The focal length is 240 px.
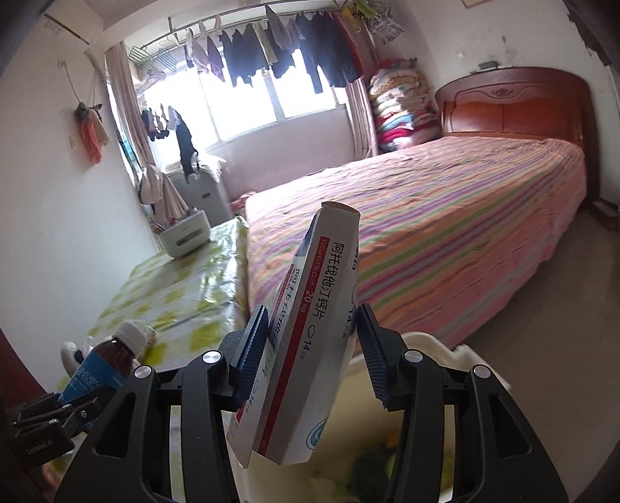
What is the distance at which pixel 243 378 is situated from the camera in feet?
0.25

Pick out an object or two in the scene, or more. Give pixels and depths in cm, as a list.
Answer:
- cream waste bin (458,360): 16.6 cm
- white medicine carton (306,349): 9.6 cm
- bed (446,232): 42.3 cm

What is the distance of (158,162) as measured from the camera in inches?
63.31

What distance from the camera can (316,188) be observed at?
1072 mm

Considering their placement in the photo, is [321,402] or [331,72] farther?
[331,72]

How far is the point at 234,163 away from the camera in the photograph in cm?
252.6

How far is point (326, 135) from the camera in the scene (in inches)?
106.39

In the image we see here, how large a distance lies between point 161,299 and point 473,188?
2.854 feet

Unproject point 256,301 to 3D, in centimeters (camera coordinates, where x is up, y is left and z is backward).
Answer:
(-9.2, 9.7, -42.6)

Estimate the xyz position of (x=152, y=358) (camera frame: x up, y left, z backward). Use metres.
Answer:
(-0.176, 0.261, -0.302)

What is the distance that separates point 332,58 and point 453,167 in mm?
2033

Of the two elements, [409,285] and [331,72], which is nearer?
[409,285]

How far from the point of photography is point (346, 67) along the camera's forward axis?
6.411ft

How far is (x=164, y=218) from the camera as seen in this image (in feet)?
5.58

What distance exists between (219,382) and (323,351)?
0.05 m

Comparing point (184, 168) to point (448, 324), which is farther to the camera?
point (184, 168)

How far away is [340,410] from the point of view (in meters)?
0.21

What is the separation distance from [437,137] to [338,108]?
4.161 feet
